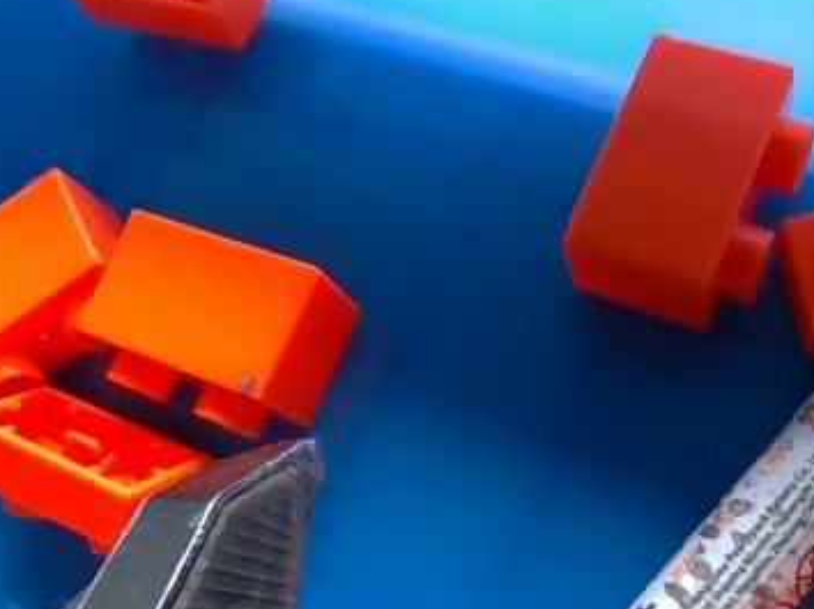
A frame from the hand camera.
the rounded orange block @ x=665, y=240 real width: 22 mm
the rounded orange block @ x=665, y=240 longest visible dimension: 37 mm
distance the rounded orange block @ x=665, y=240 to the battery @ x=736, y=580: 45 mm
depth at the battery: 109 mm
